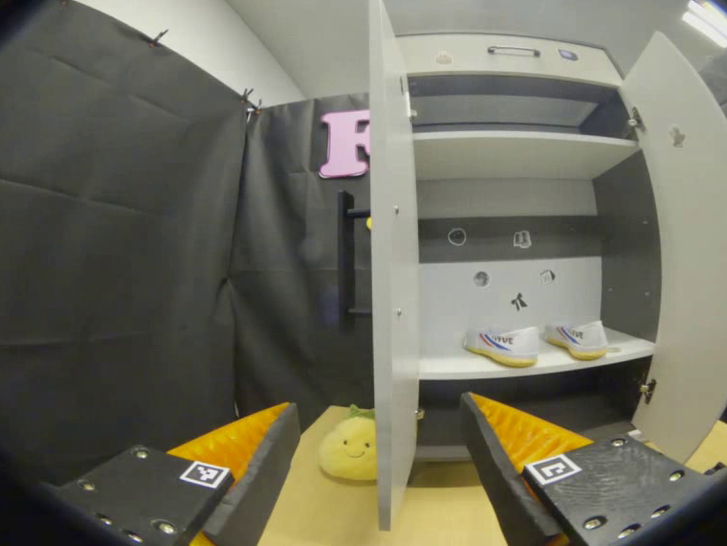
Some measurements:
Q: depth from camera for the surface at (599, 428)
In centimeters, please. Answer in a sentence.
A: The camera depth at the surface at (599, 428) is 44.3 cm.
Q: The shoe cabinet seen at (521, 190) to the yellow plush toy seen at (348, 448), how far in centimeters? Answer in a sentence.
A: Measured point to point, the shoe cabinet seen at (521, 190) and the yellow plush toy seen at (348, 448) are 85.7 cm apart.
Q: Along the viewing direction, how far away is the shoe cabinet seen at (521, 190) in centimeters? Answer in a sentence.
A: The distance between the lens and the shoe cabinet seen at (521, 190) is 69.7 cm.
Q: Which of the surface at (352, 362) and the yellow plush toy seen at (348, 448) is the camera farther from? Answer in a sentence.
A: Between the surface at (352, 362) and the yellow plush toy seen at (348, 448), the object deeper in the scene is the surface at (352, 362).
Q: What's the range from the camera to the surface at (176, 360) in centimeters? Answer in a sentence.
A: The distance between the lens and the surface at (176, 360) is 81.5 cm.
